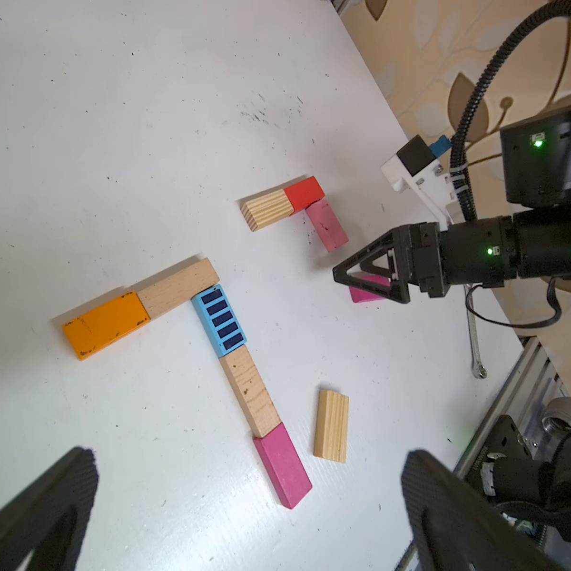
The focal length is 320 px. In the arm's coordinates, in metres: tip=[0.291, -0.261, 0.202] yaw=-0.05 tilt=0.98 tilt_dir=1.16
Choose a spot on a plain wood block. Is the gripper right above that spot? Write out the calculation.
Plain wood block: pixel (174, 290)
Going straight down, the gripper lands at: (140, 448)
Error right in the picture ~ 0.010 m
Error up in the picture ~ 0.118 m
Picture right, in the arm's axes = (cos(yaw), sin(yaw)) = (cos(-0.05), sin(-0.05)) = (0.999, -0.050)
Picture up, in the arm's axes = (-sin(yaw), cos(yaw)) = (0.050, 0.999)
Move = error right * picture right + error up * picture up = 0.010 * (0.999, -0.050) + 0.118 * (0.050, 0.999) = (0.016, 0.117) m
New position = tip + move = (0.291, -0.261) + (0.016, 0.117) = (0.307, -0.144) m
Length of the move = sqrt(0.016**2 + 0.117**2) = 0.118 m
Lined up (within 0.02 m)? 0.118 >= 0.02, so no
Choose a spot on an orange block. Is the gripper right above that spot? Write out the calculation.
Orange block: pixel (121, 316)
Going straight down, the gripper lands at: (140, 448)
Error right in the picture ~ -0.031 m
Error up in the picture ~ 0.090 m
Picture right, in the arm's axes = (cos(yaw), sin(yaw)) = (cos(-0.05), sin(-0.05)) = (0.999, -0.050)
Picture up, in the arm's axes = (-sin(yaw), cos(yaw)) = (0.050, 0.999)
Move = error right * picture right + error up * picture up = -0.031 * (0.999, -0.050) + 0.090 * (0.050, 0.999) = (-0.026, 0.091) m
New position = tip + move = (0.291, -0.261) + (-0.026, 0.091) = (0.265, -0.170) m
Length of the move = sqrt((-0.026)**2 + 0.091**2) = 0.095 m
Lined up (within 0.02 m)? 0.095 >= 0.02, so no
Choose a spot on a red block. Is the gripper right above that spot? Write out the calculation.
Red block: pixel (305, 193)
Going straight down, the gripper lands at: (140, 448)
Error right in the picture ~ 0.156 m
Error up in the picture ~ 0.265 m
Picture right, in the arm's axes = (cos(yaw), sin(yaw)) = (cos(-0.05), sin(-0.05)) = (0.999, -0.050)
Picture up, in the arm's axes = (-sin(yaw), cos(yaw)) = (0.050, 0.999)
Move = error right * picture right + error up * picture up = 0.156 * (0.999, -0.050) + 0.265 * (0.050, 0.999) = (0.169, 0.257) m
New position = tip + move = (0.291, -0.261) + (0.169, 0.257) = (0.460, -0.004) m
Length of the move = sqrt(0.169**2 + 0.257**2) = 0.308 m
Lined up (within 0.02 m)? 0.308 >= 0.02, so no
